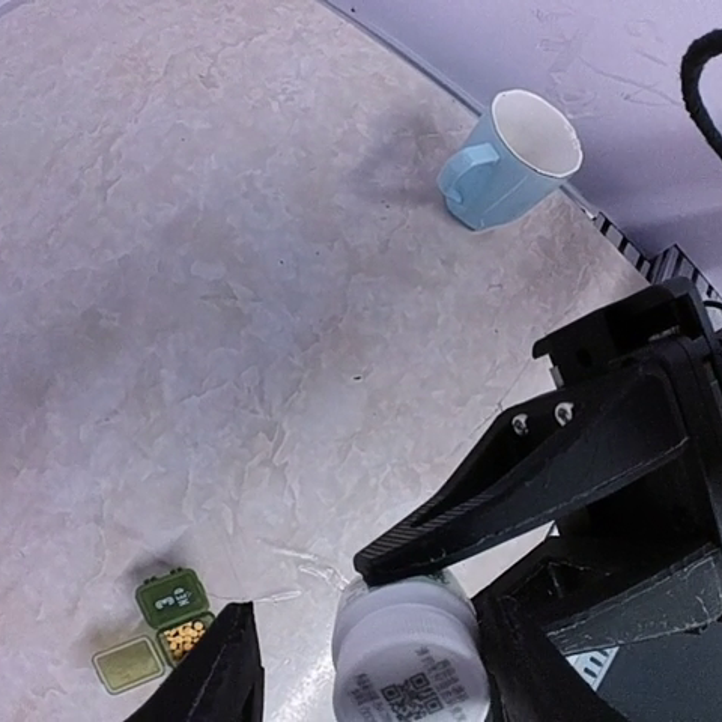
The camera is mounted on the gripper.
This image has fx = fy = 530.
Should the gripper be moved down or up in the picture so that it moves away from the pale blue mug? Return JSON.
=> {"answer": "down"}
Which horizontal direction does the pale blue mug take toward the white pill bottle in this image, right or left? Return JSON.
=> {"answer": "left"}
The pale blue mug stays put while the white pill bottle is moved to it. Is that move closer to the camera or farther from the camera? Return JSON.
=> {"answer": "farther"}
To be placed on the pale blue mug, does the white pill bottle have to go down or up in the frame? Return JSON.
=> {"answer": "up"}
